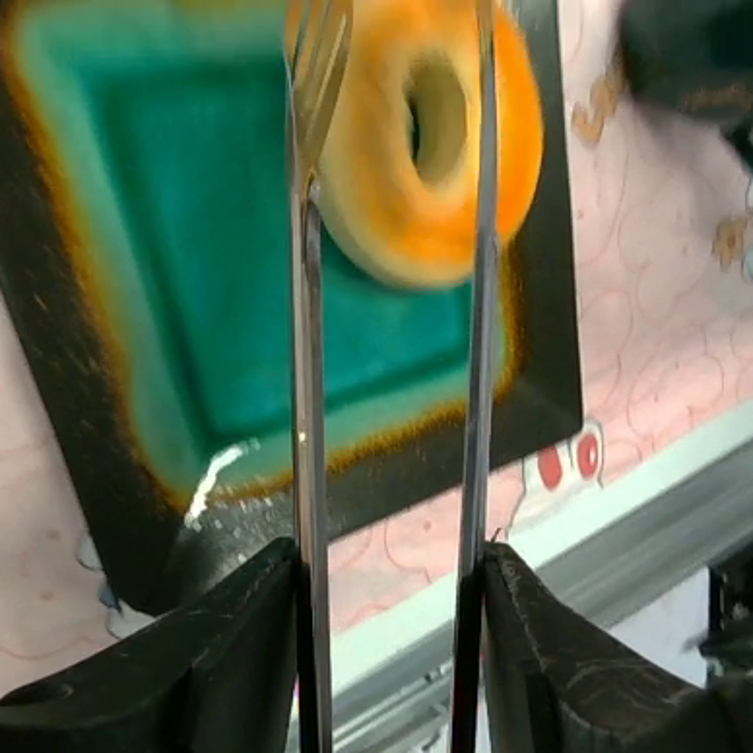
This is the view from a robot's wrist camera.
Which direction should a lid resting on the cup @ 746,66 be shifted in the image to cover the round bun @ 396,202 instead, left or right? -> Left
Zoomed in at the top of this image and scrolling down, which of the round bun @ 396,202 or the cup @ 746,66 comes into view first? -> The cup
If someone behind the camera can't find the cup @ 746,66, should I say check to the right or left of the round bun @ 396,202? -> Right
